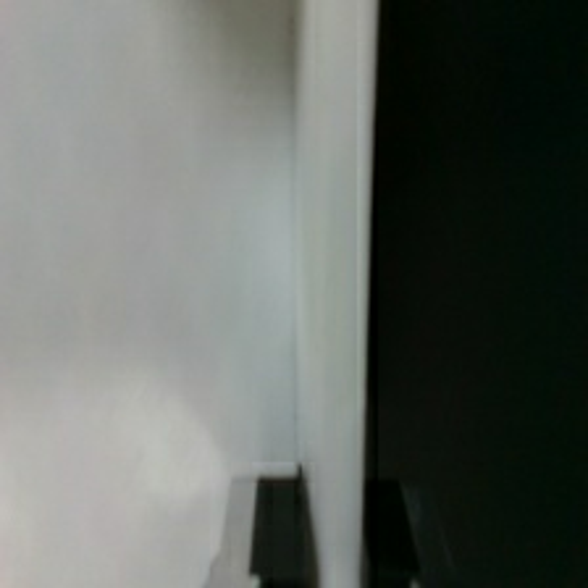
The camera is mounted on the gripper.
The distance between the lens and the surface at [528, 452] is 0.13 metres.
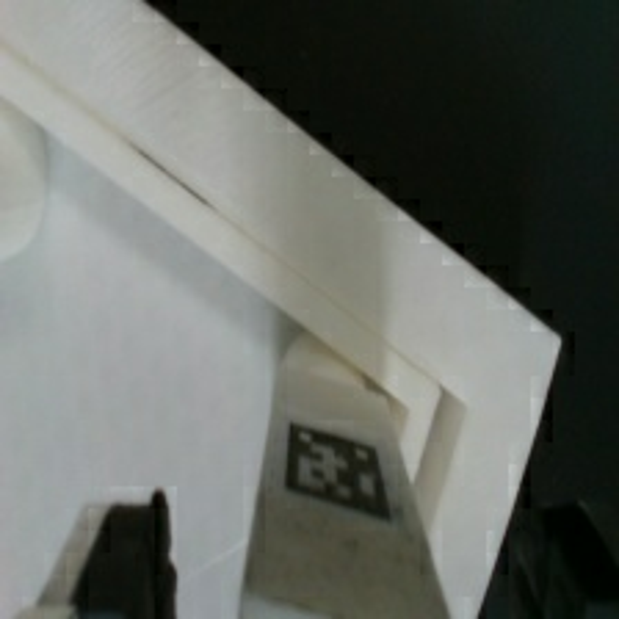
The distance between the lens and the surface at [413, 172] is 0.14 metres.
